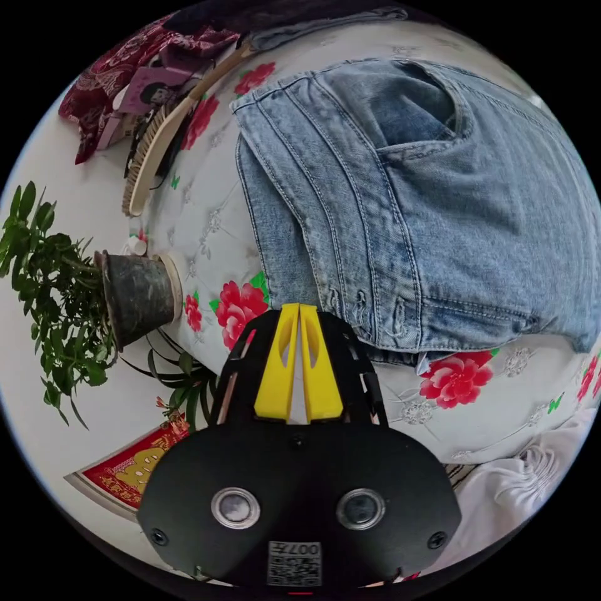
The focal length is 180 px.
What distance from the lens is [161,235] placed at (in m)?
0.391

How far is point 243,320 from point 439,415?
0.318m

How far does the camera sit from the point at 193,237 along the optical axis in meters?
0.300

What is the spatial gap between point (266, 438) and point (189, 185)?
0.433 m

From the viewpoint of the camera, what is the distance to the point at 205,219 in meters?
0.267

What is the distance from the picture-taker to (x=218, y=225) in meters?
0.253

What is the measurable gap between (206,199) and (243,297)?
0.634 feet

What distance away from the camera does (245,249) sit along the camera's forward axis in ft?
0.781

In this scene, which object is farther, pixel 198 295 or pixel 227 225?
pixel 198 295

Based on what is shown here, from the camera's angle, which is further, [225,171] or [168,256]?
[168,256]

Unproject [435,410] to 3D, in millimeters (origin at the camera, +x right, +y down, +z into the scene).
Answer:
(163, 130, 154)

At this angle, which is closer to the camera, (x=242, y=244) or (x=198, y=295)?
(x=242, y=244)

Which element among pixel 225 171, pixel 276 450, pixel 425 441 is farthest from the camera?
pixel 225 171

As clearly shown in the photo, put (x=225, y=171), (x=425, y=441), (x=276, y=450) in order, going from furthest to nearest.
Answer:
(x=225, y=171) → (x=425, y=441) → (x=276, y=450)

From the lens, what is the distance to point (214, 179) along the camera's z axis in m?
0.233

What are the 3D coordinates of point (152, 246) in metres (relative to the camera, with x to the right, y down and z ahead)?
(-0.512, -0.197, 0.450)

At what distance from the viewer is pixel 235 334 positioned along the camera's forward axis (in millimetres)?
297

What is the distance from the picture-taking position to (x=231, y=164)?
20.8 cm

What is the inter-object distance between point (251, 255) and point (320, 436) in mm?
233

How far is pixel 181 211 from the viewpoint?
306 millimetres

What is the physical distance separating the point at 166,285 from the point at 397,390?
0.492 m

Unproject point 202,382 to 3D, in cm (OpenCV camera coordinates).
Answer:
(-52.2, 40.7, 77.9)

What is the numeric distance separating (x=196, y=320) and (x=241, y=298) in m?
0.185
